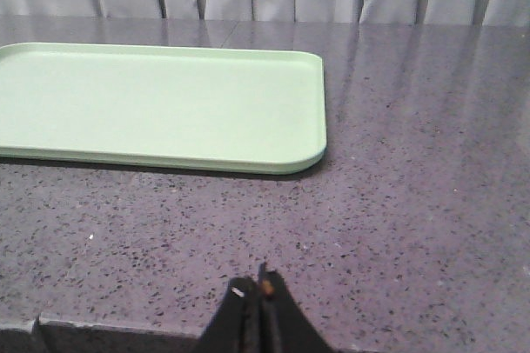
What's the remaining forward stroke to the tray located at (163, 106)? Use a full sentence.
The axial distance from the jaws to the tray located at (163, 106) is 0.288 meters.
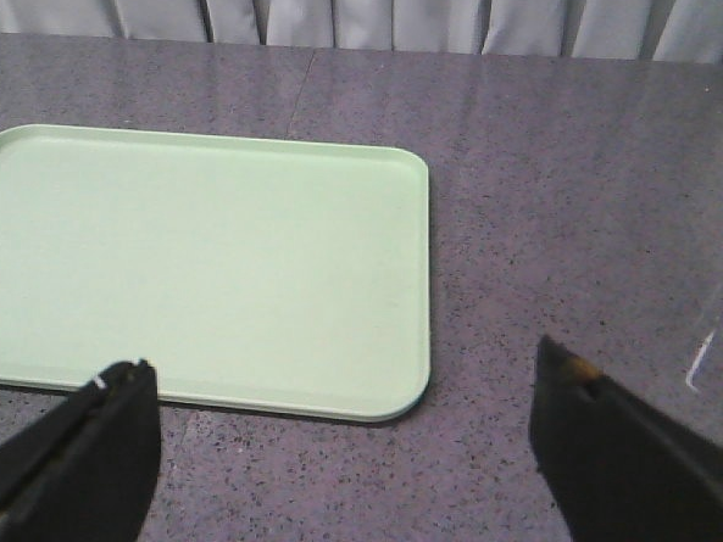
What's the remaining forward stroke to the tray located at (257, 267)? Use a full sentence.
The axial distance from the jaws to the tray located at (257, 267) is 0.279 meters.
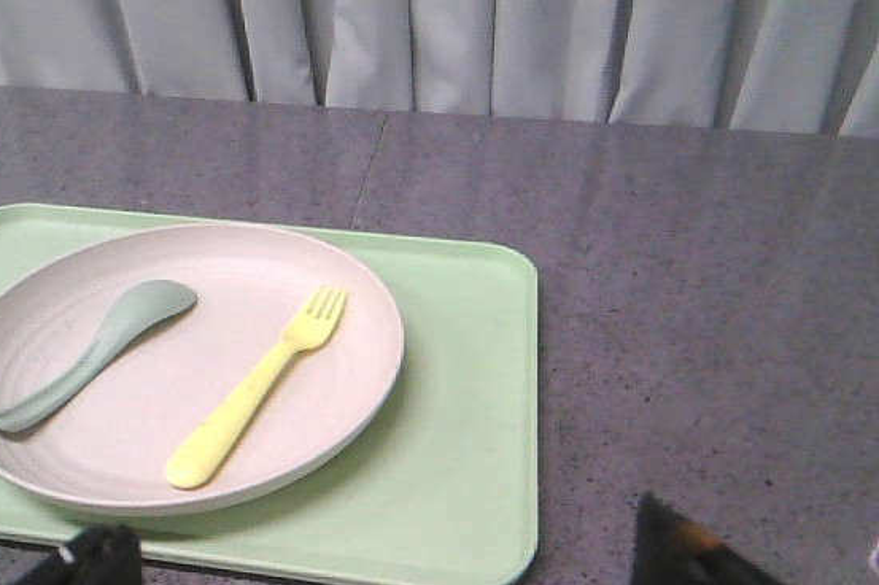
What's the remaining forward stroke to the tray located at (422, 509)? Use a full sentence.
The axial distance from the jaws to the tray located at (422, 509) is 0.210 meters.
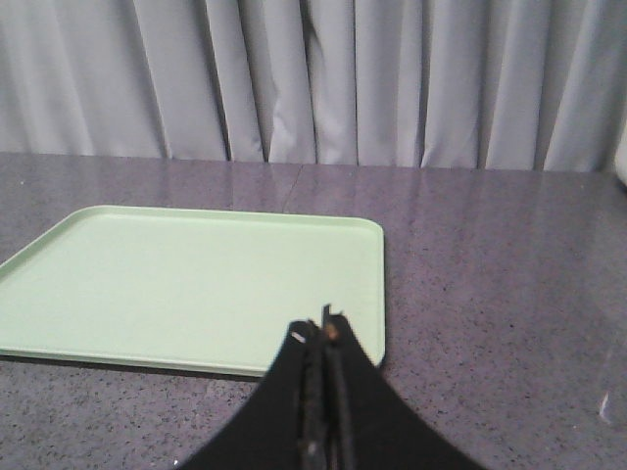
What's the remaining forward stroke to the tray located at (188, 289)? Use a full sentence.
The axial distance from the jaws to the tray located at (188, 289) is 0.310 meters.
